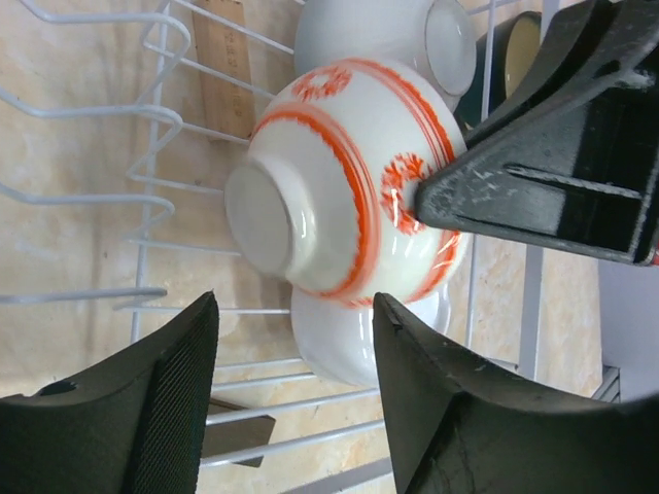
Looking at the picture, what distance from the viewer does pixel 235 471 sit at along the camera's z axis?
10.53 inches

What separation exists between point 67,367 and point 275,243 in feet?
0.402

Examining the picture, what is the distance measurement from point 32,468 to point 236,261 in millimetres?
218

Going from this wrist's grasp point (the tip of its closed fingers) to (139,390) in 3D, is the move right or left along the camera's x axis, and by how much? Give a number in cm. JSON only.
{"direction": "left", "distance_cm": 2.1}

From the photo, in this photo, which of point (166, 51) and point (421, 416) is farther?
point (166, 51)

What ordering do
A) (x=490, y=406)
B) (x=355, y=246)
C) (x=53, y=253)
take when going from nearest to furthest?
(x=490, y=406), (x=355, y=246), (x=53, y=253)

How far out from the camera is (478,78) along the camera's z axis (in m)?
0.359

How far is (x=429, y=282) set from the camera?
17.0cm

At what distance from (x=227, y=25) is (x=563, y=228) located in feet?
0.640

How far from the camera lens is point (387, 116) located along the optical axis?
0.508 feet

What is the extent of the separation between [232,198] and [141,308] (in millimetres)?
81

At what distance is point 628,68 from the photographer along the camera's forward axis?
0.499 ft

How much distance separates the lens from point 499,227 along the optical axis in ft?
0.524

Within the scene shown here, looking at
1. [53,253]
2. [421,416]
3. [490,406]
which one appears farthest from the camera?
[53,253]

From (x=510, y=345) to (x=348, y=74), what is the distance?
1.436ft

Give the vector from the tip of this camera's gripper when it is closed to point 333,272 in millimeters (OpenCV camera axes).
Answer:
(12, -10, 15)

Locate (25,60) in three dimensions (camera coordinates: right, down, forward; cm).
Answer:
(-13.4, -8.3, 18.5)

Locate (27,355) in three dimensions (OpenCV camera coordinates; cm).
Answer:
(-13.6, 4.9, 18.9)

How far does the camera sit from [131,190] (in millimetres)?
219

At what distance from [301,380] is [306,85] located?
0.201 metres

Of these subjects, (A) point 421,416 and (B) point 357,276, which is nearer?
(A) point 421,416

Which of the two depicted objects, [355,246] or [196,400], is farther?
[355,246]

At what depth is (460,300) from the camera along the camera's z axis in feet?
1.445

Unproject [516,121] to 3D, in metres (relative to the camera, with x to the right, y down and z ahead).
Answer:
(0.065, -0.044, 0.160)

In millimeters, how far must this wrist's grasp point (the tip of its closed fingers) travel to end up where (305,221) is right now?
30

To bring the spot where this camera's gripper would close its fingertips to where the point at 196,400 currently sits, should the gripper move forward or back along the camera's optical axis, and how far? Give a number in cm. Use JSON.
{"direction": "back", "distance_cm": 3.7}

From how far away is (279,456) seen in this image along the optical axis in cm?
29.1
